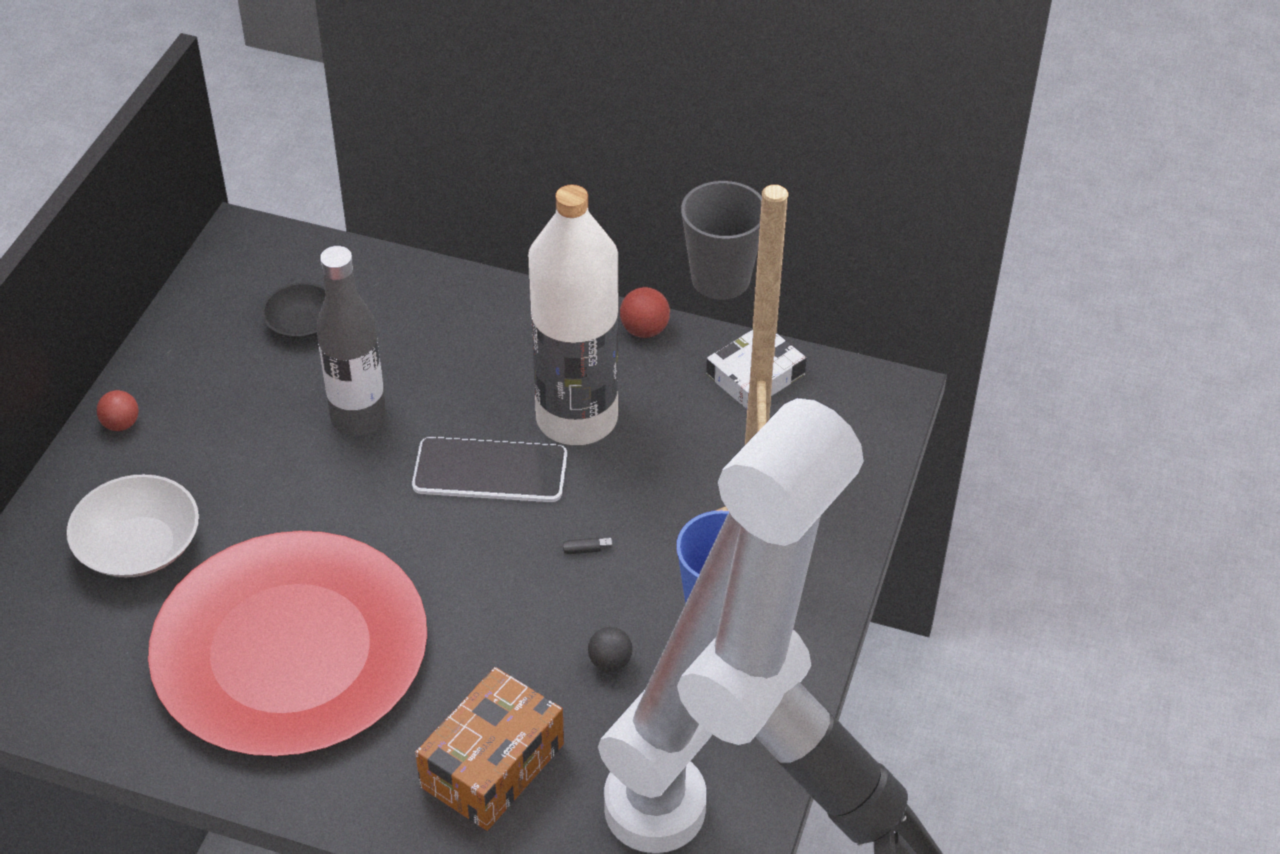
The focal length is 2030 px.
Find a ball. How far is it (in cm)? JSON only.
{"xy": [644, 312], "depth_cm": 221.3}
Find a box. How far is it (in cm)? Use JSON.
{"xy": [737, 361], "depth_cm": 219.2}
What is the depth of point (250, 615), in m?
1.987
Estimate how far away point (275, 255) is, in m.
2.339
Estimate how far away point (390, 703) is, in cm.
190.2
